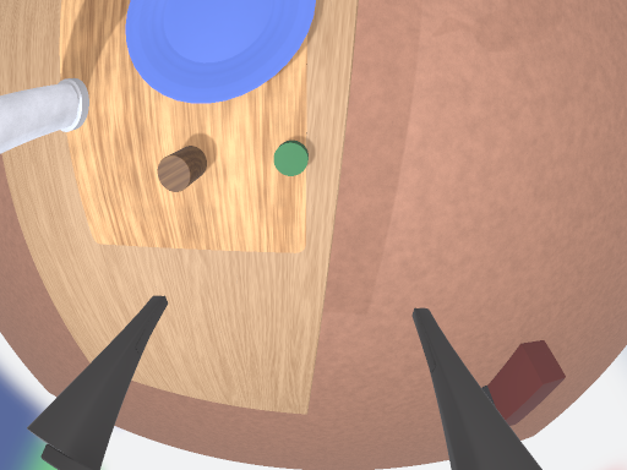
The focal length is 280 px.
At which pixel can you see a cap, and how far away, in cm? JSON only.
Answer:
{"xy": [290, 158], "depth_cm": 34.1}

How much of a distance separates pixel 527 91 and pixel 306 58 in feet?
3.64

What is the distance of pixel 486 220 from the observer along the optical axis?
3.689 feet

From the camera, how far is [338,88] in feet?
1.03

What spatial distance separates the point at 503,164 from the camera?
3.257ft

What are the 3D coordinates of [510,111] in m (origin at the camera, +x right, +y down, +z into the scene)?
(0.805, -0.504, 0.882)

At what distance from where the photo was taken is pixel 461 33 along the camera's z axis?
757 mm

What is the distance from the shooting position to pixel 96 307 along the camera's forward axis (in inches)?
21.01

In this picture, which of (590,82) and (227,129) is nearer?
(227,129)

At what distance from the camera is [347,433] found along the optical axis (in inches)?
87.83

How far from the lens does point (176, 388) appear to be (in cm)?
68.1

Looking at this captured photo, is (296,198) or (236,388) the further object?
(236,388)

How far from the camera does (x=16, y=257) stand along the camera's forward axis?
1.37m

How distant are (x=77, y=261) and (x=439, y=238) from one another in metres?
1.29

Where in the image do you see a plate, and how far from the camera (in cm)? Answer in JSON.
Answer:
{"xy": [213, 44], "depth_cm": 28.3}

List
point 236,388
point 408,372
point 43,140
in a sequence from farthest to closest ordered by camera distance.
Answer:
point 408,372 > point 236,388 > point 43,140

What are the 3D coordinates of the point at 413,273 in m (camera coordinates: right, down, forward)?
(0.473, 0.183, 1.272)

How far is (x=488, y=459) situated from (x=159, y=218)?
475 mm

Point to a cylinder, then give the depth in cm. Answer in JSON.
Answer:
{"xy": [181, 168], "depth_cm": 31.1}

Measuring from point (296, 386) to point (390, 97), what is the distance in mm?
963
